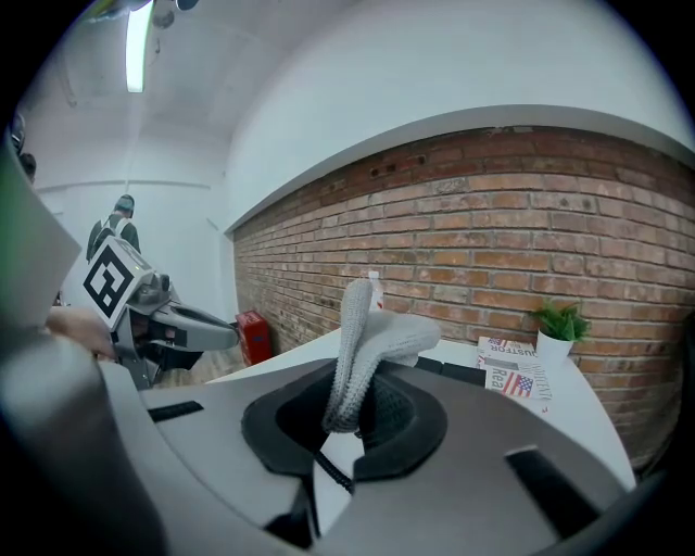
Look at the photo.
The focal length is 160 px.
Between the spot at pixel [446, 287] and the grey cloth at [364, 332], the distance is 49.0 cm.
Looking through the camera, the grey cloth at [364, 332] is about 10.3 cm away.
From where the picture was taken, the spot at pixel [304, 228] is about 92.7 cm away.
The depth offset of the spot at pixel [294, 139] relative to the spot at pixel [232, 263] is -141.1 cm.
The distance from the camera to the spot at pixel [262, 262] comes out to 137.8 cm.
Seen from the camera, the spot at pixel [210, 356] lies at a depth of 138.4 cm.
